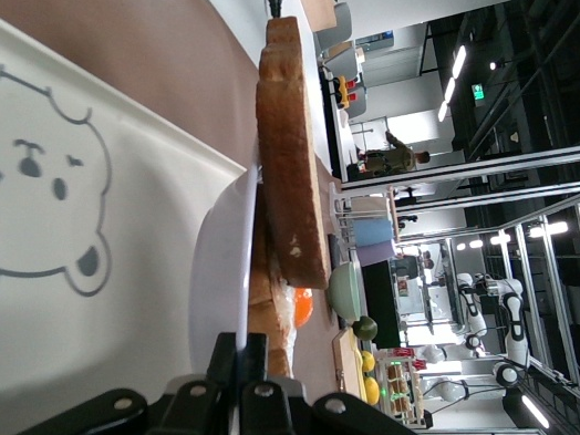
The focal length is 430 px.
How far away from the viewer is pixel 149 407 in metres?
0.116

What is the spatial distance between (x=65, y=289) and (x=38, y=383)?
4.1 cm

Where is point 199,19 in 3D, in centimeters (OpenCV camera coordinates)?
(-9.0, -19.8, 41.9)

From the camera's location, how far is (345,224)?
1246 mm

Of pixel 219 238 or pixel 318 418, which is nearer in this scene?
pixel 318 418

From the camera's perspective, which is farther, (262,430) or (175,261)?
(175,261)

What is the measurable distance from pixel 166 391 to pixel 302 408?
4.0cm

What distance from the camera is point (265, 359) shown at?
0.468 feet

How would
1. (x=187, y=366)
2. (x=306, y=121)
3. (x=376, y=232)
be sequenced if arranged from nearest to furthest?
(x=306, y=121), (x=187, y=366), (x=376, y=232)

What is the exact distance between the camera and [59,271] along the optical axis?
7.45 inches

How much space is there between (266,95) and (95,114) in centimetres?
11.6

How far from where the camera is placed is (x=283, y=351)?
0.180m

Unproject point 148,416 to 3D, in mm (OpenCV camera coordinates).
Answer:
(-38, 53, 112)

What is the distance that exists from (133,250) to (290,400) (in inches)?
6.28

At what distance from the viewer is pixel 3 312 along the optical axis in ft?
0.520

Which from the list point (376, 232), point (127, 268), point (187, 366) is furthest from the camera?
point (376, 232)

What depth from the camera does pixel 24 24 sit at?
19.2 cm

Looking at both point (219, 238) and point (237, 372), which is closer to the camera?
point (237, 372)

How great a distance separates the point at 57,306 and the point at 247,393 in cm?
11.4

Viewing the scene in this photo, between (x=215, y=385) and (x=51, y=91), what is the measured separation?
16.3cm

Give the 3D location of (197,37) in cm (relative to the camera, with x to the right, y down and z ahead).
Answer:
(-9.0, -17.5, 40.8)

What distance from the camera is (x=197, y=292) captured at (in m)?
0.180

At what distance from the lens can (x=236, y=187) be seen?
187 mm
